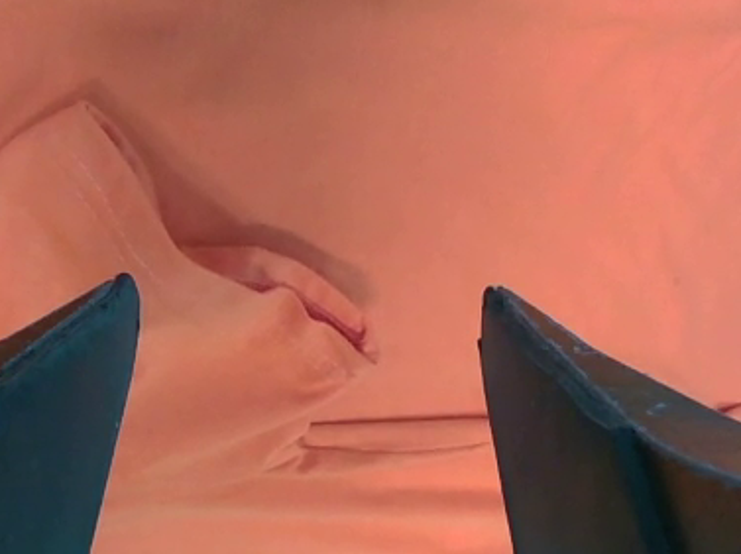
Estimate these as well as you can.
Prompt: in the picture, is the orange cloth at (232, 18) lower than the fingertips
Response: no

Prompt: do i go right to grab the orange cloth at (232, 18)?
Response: no

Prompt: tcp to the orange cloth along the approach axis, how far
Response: 104 millimetres

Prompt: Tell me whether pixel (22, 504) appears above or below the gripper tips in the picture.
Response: below

